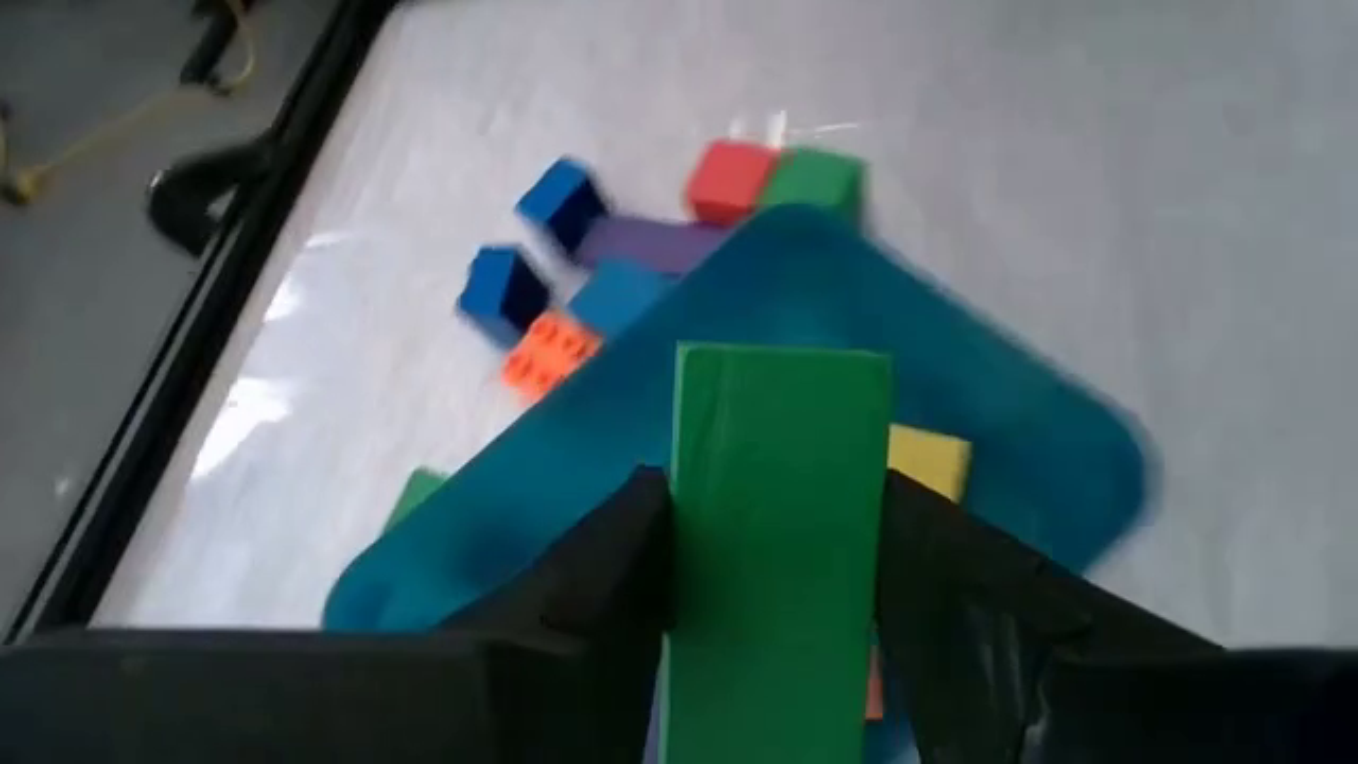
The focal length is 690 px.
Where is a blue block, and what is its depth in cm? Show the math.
Position in the image: (506, 296)
Endpoints: (475, 321), (527, 265)
Span in the image = √((527 - 475)² + (321 - 265)²) = 76 px
Real span ≈ 3.1 cm
Distance = focal length × real span / span in the image = 690 × 3.1 / 76 = 28.1 cm
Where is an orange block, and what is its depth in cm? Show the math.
Position in the image: (559, 342)
Endpoints: (513, 387), (578, 323)
Span in the image = √((578 - 513)² + (387 - 323)²) = 91 px
Real span ≈ 3.4 cm
Distance = focal length × real span / span in the image = 690 × 3.4 / 91 = 25.8 cm
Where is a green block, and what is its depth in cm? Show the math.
Position in the image: (779, 410)
Endpoints: (675, 553), (875, 562)
Span in the image = √((875 - 675)² + (562 - 553)²) = 200 px
Real span ≈ 2.6 cm
Distance = focal length × real span / span in the image = 690 × 2.6 / 200 = 9.0 cm
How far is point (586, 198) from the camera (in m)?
0.29
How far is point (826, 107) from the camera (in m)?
0.30
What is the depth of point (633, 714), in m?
0.08
